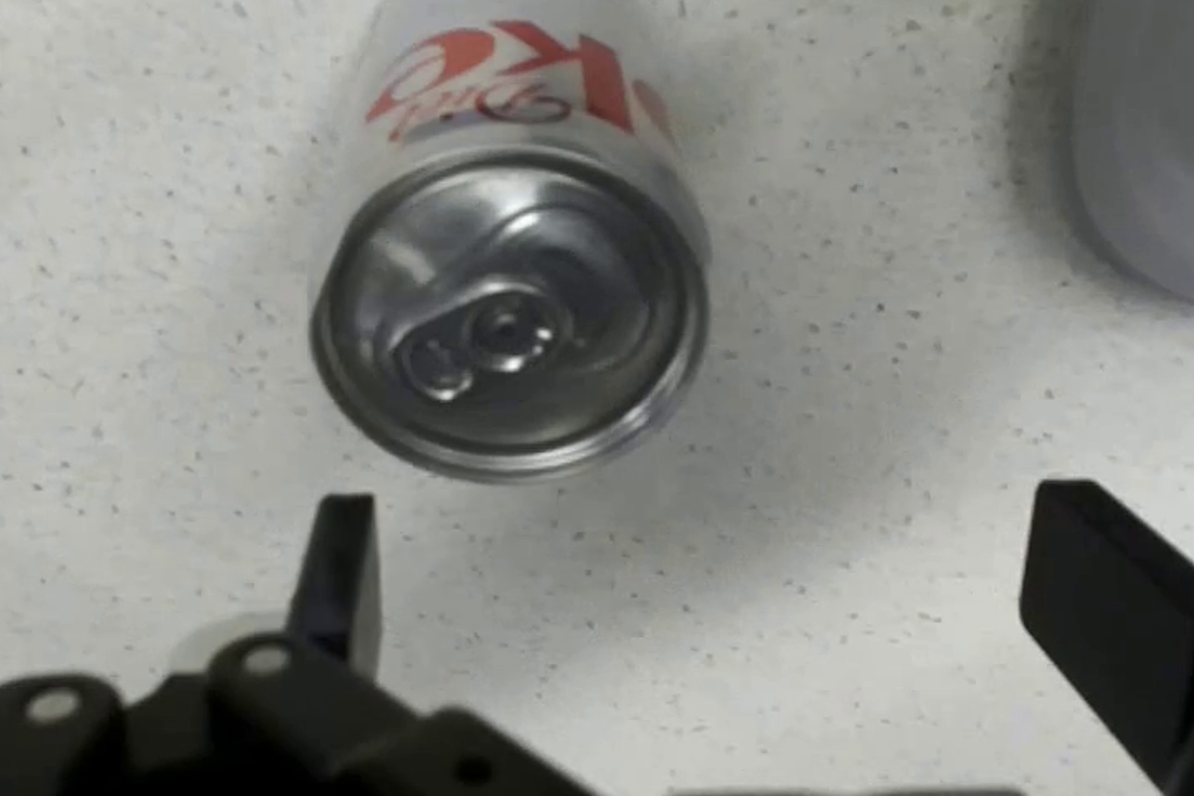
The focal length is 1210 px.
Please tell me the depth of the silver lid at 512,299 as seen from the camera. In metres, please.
0.159
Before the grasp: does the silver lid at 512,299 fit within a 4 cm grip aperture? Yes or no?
No
